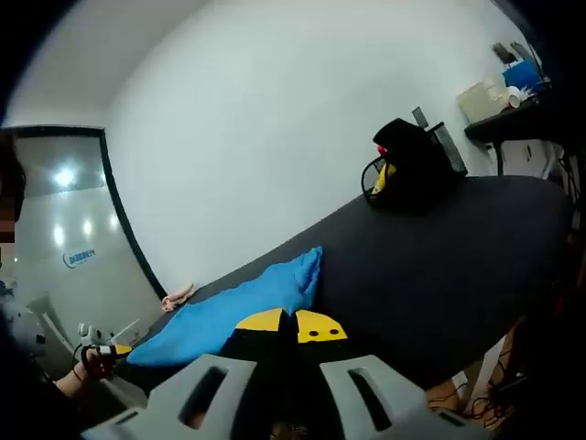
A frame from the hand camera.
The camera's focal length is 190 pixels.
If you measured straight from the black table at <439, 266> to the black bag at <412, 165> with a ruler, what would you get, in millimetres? roughly 187 millimetres
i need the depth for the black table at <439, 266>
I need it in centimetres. Around 12.5 centimetres.
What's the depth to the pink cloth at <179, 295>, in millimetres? Somewhere near 761 millimetres.
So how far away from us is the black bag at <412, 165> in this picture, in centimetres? 25.1 centimetres or so.
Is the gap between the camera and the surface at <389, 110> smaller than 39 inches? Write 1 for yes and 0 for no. 1
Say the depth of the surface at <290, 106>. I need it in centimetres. Roughly 69.2 centimetres from the viewpoint.
